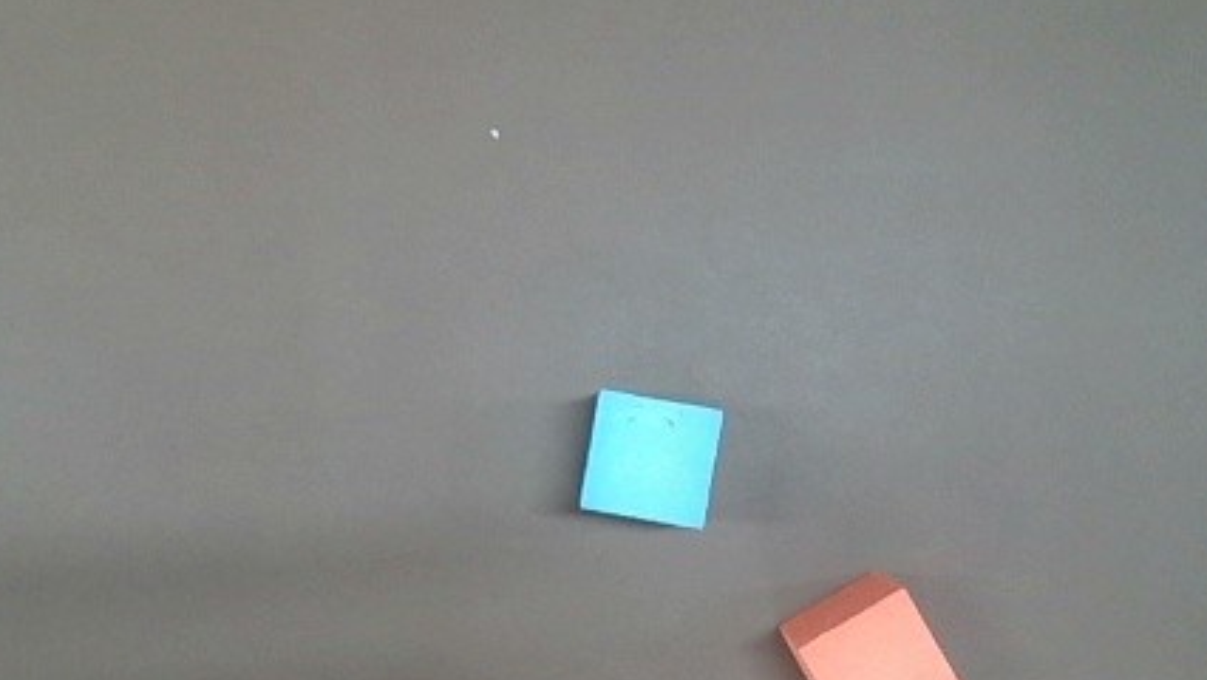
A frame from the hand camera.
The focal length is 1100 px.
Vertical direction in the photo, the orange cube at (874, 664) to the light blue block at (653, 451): up.
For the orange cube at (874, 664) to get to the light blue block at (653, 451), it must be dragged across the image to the left.
